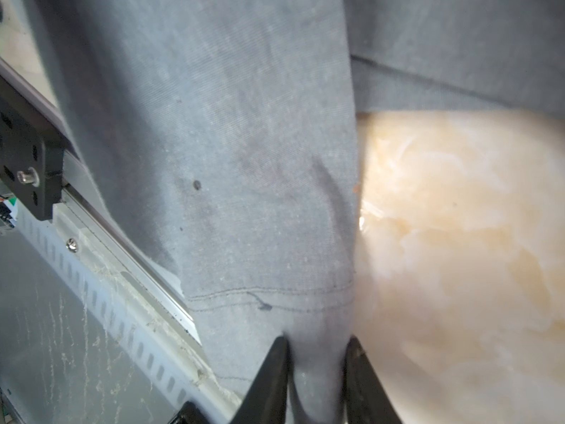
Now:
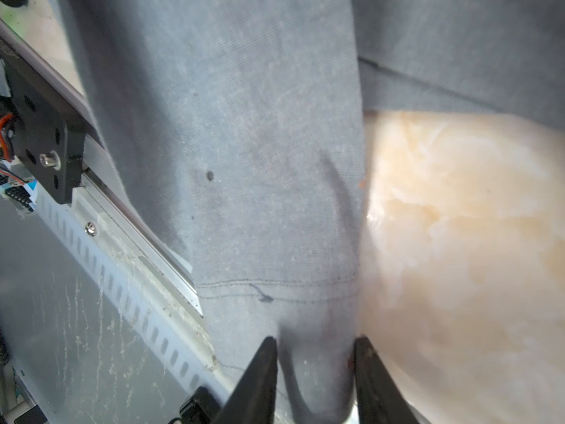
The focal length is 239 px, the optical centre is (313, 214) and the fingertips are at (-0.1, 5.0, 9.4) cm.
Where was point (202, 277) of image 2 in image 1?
[195, 289]
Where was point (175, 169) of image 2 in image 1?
[159, 179]
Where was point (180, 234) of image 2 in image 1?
[166, 247]
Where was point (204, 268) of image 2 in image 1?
[196, 280]
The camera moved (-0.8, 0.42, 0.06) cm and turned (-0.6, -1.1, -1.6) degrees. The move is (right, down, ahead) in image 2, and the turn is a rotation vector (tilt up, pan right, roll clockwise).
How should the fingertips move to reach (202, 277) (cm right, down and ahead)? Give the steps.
Same point in image 1: (195, 289)
Lens distortion: small
Corrected for the turn = (195, 289) rotated by (0.6, 1.1, 1.6) degrees = (199, 282)
Disparity in y = 282 − 277 = 5 px, too small to triangulate
Estimated depth ≈ 11.9 cm
Right of the camera ≈ -5.5 cm
Down from the camera ≈ 2.9 cm
From the fingertips = (right, down, depth) − fingertips = (-5.5, 2.9, 11.9) − (-0.1, 5.0, 9.4) = (-5.4, -2.1, 2.5) cm
Between the fingers? no
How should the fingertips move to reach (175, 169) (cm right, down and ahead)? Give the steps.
Same point in image 1: (159, 179)
Lens distortion: small
Corrected for the turn = (159, 179) rotated by (0.6, 1.1, 1.6) degrees = (166, 173)
Disparity in x = 166 − 175 = -9 px, too small to triangulate
Estimated depth ≈ 10.7 cm
Right of the camera = (x − centre x) × depth ÷ focal length = (175 − 313) × 10.7 ÷ 239 = -6.2 cm
Down from the camera = (y − centre y) × depth ÷ focal length = (169 − 214) × 10.7 ÷ 239 = -2.0 cm
From the fingertips = (right, down, depth) − fingertips = (-6.2, -2.0, 10.7) − (-0.1, 5.0, 9.4) = (-6.1, -7.0, 1.3) cm
Between the fingers? no
